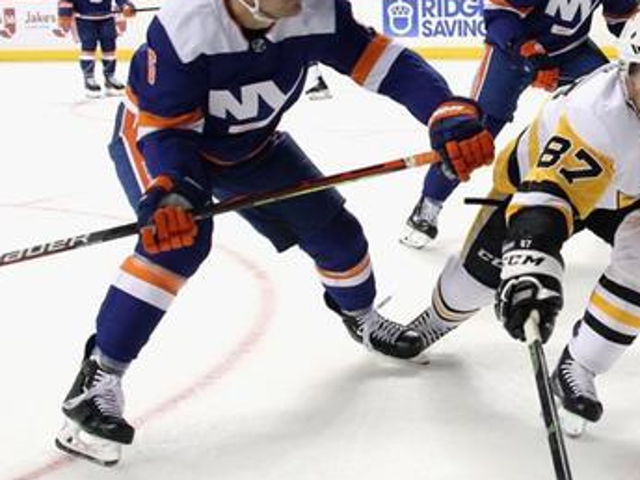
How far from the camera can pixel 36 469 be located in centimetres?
300

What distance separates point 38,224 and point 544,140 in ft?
10.5

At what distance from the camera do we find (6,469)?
3.00 meters

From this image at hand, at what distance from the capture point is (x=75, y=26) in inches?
456

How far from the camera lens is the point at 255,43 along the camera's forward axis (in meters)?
3.04

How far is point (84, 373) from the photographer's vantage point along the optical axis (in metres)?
3.06

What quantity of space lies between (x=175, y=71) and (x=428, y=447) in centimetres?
89

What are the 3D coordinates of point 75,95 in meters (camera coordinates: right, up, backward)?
(-1.72, 1.01, -10.95)

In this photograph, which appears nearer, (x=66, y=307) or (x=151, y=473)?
(x=151, y=473)

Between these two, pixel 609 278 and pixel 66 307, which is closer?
pixel 609 278

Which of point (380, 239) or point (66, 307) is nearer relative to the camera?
point (66, 307)

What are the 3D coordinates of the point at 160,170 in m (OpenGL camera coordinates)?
(-0.31, 0.13, -2.97)

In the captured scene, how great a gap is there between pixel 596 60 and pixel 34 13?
10.4 m

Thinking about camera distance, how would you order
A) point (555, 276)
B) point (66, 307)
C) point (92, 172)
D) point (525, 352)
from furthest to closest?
point (92, 172)
point (66, 307)
point (525, 352)
point (555, 276)

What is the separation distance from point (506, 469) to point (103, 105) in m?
7.80

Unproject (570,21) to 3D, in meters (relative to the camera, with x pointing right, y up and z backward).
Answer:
(0.80, 0.69, -4.88)

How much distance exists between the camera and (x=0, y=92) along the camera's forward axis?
37.4 feet

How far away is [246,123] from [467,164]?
461 mm

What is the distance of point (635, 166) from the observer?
2.94 meters

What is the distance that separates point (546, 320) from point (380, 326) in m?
1.12

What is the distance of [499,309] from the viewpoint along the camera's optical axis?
261 centimetres

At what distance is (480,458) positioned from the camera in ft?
9.72

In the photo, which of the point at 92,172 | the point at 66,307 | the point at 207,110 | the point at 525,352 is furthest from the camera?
the point at 92,172
